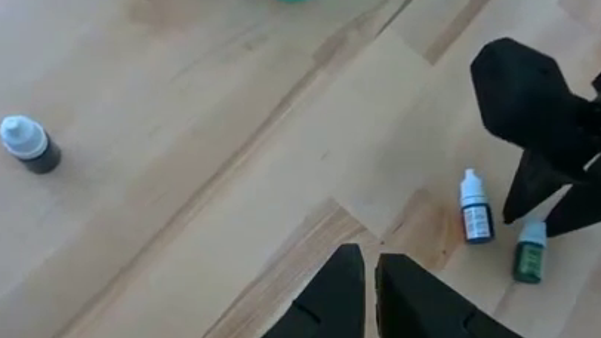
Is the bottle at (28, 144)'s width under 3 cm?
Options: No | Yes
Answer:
Yes
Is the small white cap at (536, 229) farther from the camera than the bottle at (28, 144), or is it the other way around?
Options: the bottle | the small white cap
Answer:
the small white cap
